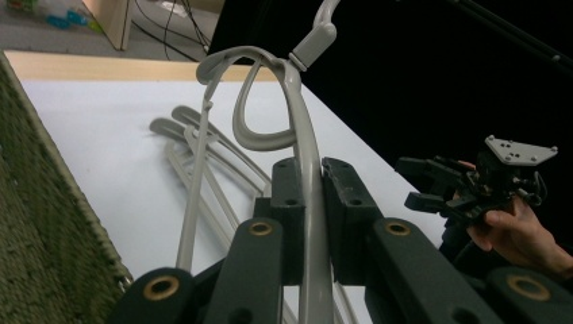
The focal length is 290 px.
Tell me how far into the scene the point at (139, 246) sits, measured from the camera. 28.9 centimeters
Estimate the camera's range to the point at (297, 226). 7.9 centimeters
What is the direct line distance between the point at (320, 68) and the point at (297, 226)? 137.1 centimeters
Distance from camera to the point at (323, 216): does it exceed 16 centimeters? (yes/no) no
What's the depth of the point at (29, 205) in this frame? 25.1 centimeters
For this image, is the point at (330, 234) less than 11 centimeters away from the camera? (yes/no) yes
